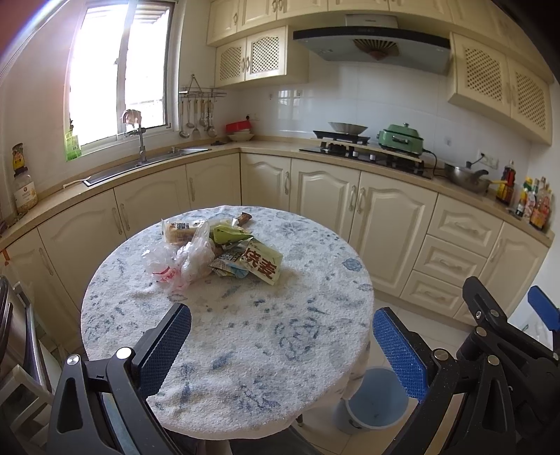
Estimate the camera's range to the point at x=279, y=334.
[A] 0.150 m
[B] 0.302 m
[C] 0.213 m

[B]

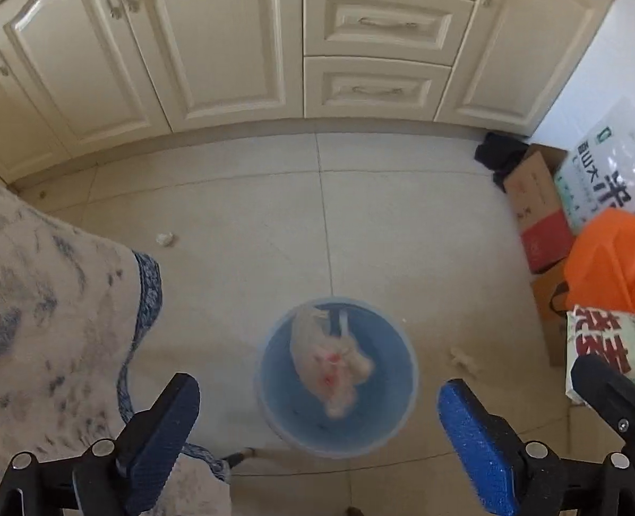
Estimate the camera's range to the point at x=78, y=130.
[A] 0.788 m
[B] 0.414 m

[A]

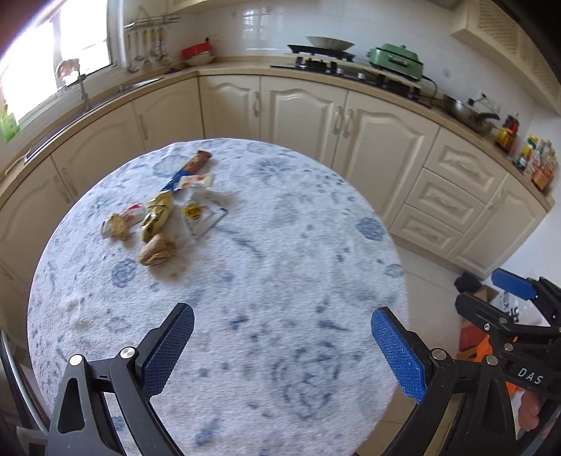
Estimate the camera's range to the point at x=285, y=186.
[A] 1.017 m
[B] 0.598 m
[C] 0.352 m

[C]

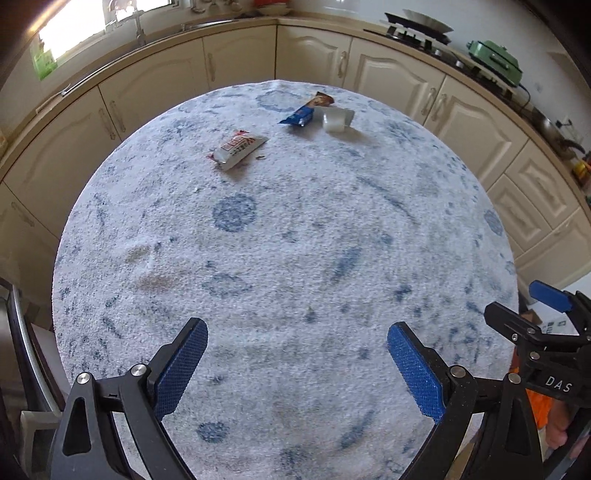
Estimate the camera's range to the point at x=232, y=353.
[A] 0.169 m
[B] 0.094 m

[A]

